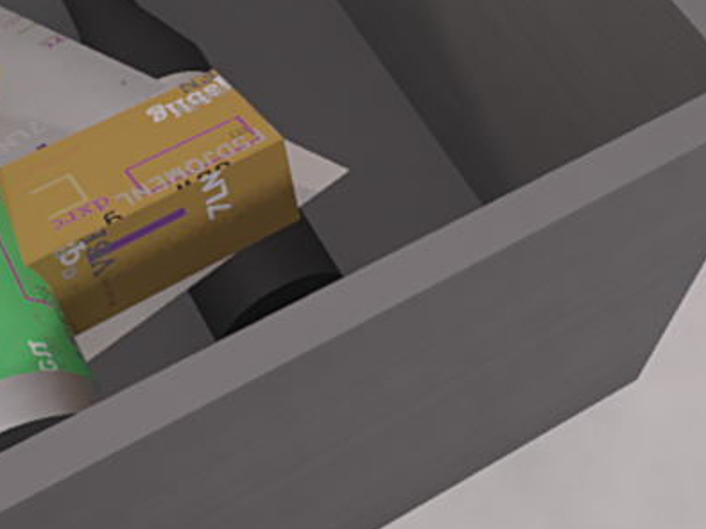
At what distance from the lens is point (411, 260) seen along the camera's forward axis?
0.984 ft

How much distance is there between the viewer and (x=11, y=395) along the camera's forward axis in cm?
31.9

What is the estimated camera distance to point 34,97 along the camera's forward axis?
50.6cm

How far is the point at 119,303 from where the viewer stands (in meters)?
0.389

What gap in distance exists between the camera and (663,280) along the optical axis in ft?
1.341

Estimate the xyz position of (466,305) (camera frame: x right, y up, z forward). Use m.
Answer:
(0.031, -0.011, 0.323)

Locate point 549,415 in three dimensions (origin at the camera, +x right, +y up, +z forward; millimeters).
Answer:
(81, -62, 484)

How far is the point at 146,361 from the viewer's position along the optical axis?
52.1cm

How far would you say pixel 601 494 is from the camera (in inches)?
19.57

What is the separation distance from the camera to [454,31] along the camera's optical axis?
0.492m

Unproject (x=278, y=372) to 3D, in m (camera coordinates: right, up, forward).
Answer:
(-0.018, -0.026, 0.290)

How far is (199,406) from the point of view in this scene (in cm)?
28.2
